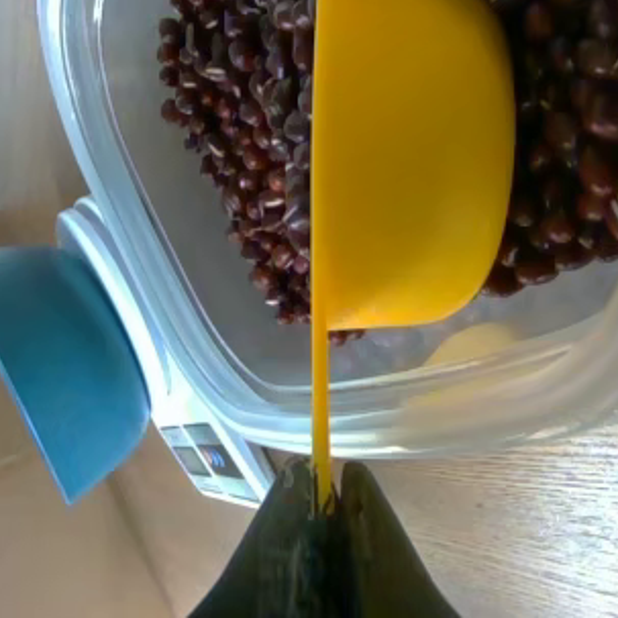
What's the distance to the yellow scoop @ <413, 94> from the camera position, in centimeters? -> ~9.0cm
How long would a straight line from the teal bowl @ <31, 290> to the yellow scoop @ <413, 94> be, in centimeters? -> ~32.7cm
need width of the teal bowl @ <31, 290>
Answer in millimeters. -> ~66mm
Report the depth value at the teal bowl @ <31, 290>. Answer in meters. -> ~0.361m
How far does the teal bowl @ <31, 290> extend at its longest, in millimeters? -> ~142mm
